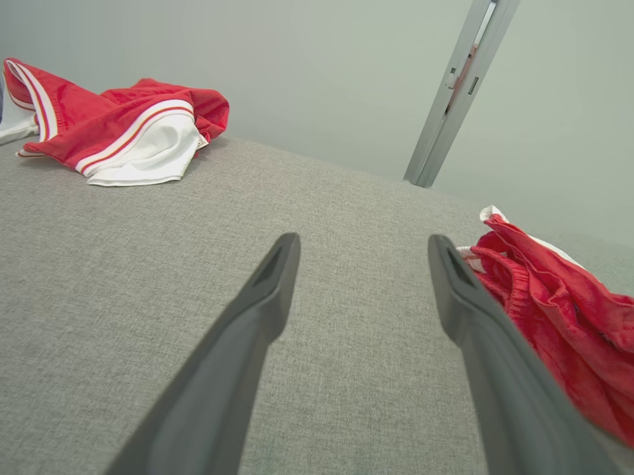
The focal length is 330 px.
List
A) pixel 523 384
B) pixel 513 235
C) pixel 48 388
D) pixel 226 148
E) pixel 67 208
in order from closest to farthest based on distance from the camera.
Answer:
pixel 523 384 → pixel 48 388 → pixel 513 235 → pixel 67 208 → pixel 226 148

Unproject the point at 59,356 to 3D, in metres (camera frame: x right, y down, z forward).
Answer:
(-0.139, 0.065, 0.187)

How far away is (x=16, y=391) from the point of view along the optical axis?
17.1 cm

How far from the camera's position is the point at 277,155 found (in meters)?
0.437

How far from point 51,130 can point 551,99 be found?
81.9 cm

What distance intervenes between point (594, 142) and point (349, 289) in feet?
2.433

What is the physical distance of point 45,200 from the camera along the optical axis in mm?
277

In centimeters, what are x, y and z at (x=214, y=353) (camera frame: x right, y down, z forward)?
(-2.0, 2.3, 6.7)

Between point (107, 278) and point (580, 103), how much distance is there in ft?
2.742

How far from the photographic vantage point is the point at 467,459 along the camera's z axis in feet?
0.581

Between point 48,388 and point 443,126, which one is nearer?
point 48,388

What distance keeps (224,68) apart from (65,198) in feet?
1.655

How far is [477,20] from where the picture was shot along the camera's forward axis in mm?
549

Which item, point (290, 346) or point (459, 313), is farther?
point (290, 346)

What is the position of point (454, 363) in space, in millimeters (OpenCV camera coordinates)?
(97, 90, 220)

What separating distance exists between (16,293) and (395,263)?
0.267 m

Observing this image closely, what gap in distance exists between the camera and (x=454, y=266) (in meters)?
0.090

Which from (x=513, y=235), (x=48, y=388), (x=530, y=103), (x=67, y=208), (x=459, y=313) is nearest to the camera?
(x=459, y=313)

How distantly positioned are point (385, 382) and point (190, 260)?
16.3 cm

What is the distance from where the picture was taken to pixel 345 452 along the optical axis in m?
0.173

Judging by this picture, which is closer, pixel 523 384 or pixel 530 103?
pixel 523 384

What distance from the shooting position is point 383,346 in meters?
0.221

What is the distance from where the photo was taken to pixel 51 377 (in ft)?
0.585
